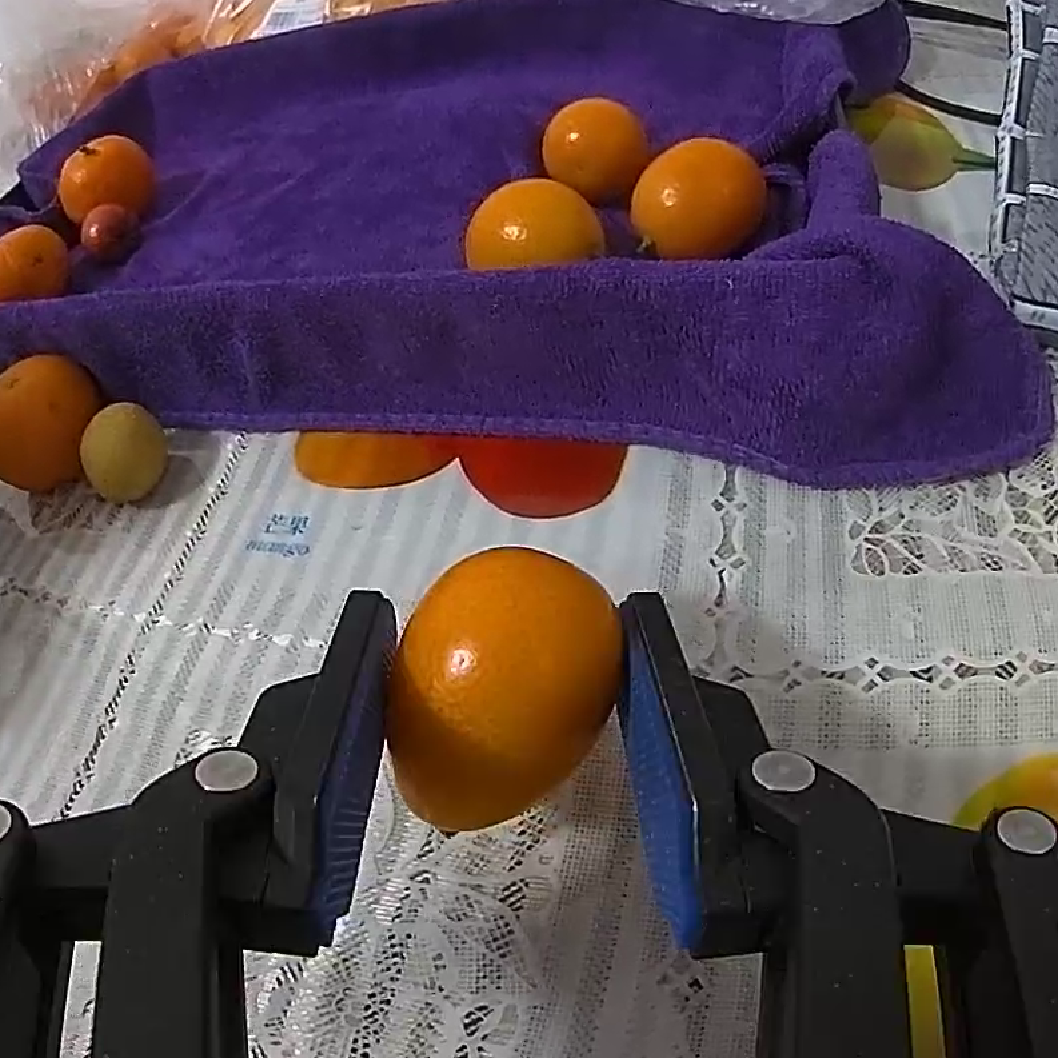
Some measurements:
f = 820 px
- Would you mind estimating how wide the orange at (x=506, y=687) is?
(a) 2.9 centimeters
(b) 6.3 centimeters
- (a) 2.9 centimeters
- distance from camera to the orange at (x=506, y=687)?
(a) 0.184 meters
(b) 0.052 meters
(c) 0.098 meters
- (c) 0.098 meters
